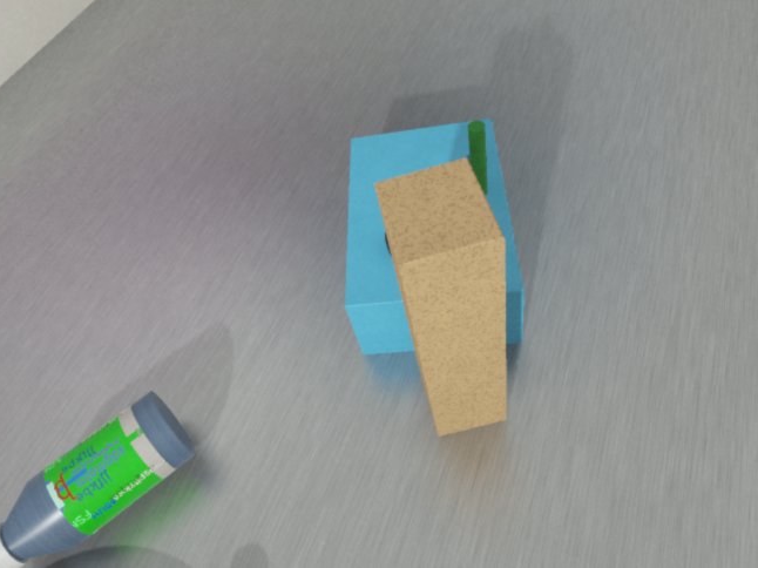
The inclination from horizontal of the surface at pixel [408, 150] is 0°.
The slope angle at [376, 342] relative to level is 90°.
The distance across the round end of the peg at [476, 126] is 0.4 inches.
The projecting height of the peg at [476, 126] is 2.4 inches.
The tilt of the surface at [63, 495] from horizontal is 26°.
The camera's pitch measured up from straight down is 37°.
